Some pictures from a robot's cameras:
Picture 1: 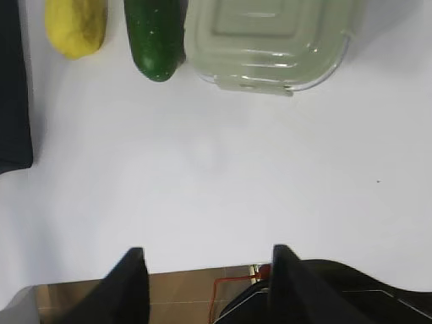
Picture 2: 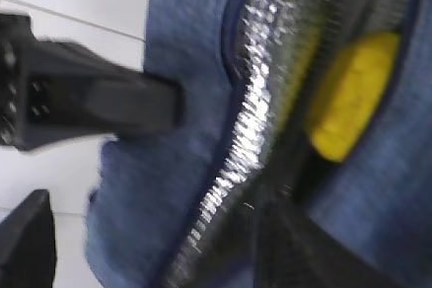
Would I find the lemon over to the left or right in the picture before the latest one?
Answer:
left
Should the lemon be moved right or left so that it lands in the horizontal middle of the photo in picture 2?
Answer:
left
